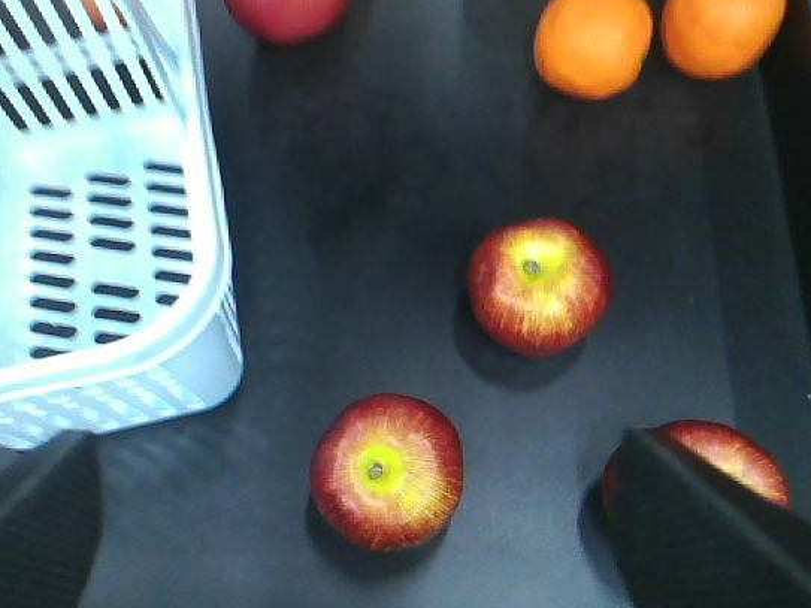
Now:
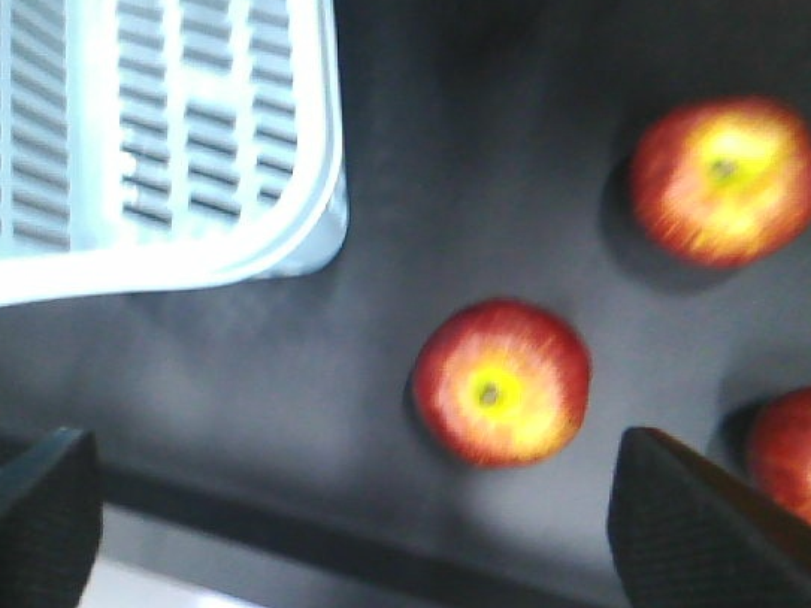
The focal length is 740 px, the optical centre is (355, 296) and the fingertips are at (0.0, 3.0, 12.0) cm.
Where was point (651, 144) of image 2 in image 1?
[476, 258]
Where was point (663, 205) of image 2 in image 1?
[493, 301]
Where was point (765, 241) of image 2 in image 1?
[574, 318]
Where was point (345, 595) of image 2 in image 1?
out of view
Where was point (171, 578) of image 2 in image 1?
out of view
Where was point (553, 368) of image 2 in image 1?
[426, 437]
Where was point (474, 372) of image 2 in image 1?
[361, 452]
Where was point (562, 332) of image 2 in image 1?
[431, 409]
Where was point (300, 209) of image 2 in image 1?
[197, 304]
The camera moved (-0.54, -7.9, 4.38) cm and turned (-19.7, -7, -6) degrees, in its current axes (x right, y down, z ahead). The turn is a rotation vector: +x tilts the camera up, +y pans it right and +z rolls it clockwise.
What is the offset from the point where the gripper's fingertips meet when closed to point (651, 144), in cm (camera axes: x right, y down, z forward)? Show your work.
Same point in image 1: (476, 258)
Lens distortion: small
Without the rotation = (476, 258) rotated by (19.7, 7, 6) degrees = (604, 2)
Disparity in y = 2 − 144 = -142 px
Pixels from centre = 2 − 296 = -294 px
Depth = (focal length × move down − pixels from centre × move ahead) / disparity = (740 × (-7.9) − (-294) × 4.38) / (-142) = (-5846 − (-1287.72)) / (-142) = -4558.28 / (-142) = 32.1 cm
Right of the camera = (x − centre x) × depth / focal length = (651 − 355) × 32.1 / 740 = 12.8 cm
Down from the camera = (y − centre y) × depth / focal length = (144 − 296) × 32.1 / 740 = -6.6 cm
From the fingertips = (right, down, depth) − fingertips = (12.8, -6.6, 32.1) − (0.0, 3.0, 12.0) = (12.8, -9.6, 20.1) cm
Is that point where the fingertips would close? no
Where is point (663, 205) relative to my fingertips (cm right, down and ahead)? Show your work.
Same point in image 1: (493, 301)
Lens distortion: small
Without the rotation = (493, 301) rotated by (19.7, 7, 6) degrees = (614, 54)
Disparity in y = 54 − 205 = -151 px
Pixels from centre = 54 − 296 = -242 px
Depth = (focal length × move down − pixels from centre × move ahead) / disparity = (740 × (-7.9) − (-242) × 4.38) / (-151) = (-5846 − (-1059.96)) / (-151) = -4786.04 / (-151) = 31.7 cm
Right of the camera = (x − centre x) × depth / focal length = (663 − 355) × 31.7 / 740 = 13.2 cm
Down from the camera = (y − centre y) × depth / focal length = (205 − 296) × 31.7 / 740 = -3.9 cm
From the fingertips = (right, down, depth) − fingertips = (13.2, -3.9, 31.7) − (0.0, 3.0, 12.0) = (13.2, -6.9, 19.7) cm
Is that point where the fingertips would close? no
